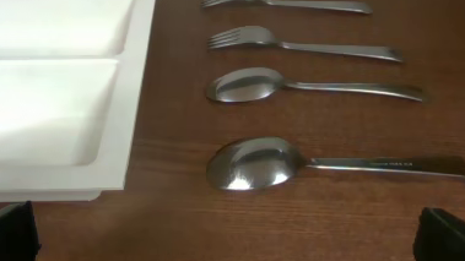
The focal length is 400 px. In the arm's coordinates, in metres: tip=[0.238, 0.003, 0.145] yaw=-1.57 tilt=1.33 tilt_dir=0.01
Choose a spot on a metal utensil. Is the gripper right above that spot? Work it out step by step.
Metal utensil: pixel (254, 163)
Going straight down, the gripper lands: below the picture
Gap right in the picture ≈ 0.016 m
Gap up in the picture ≈ 0.128 m
Picture right, in the arm's axes = (cos(yaw), sin(yaw)) = (cos(-1.57), sin(-1.57)) = (0.001, -1.000)
Picture up, in the arm's axes = (-sin(yaw), cos(yaw)) = (1.000, 0.001)
Move = gap right × picture right + gap up × picture up = 0.016 × (0.001, -1.000) + 0.128 × (1.000, 0.001) = (0.128, -0.016) m
New position = tip + move = (0.238, 0.003) + (0.128, -0.016) = (0.366, -0.013) m
Length of the move = √(0.128² + (-0.016)²) = 0.129 m
Lined up (within 0.02 m)? 0.129 ≥ 0.02, so no
